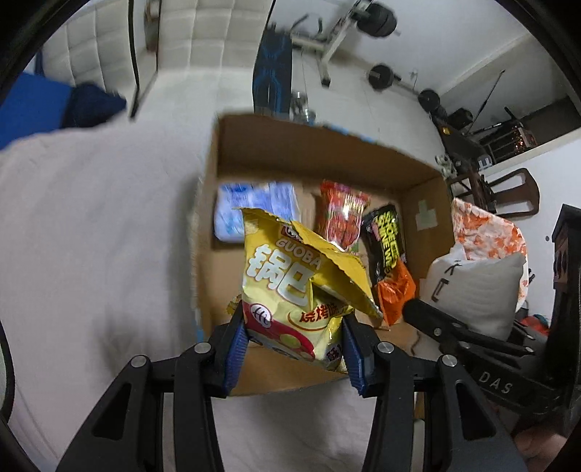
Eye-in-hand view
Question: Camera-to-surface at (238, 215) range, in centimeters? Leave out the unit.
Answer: 22.4

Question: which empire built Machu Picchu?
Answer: The Inca Empire built Machu Picchu in the 15th century.

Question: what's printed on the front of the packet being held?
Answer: blue lettering and food pictures

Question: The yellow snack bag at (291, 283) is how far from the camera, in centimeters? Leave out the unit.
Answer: 9.8

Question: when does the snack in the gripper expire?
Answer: Can't tell, no expiry date is readable in the photo.

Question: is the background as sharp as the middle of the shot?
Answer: No, the background at the top and left looks blurrier than the middle.

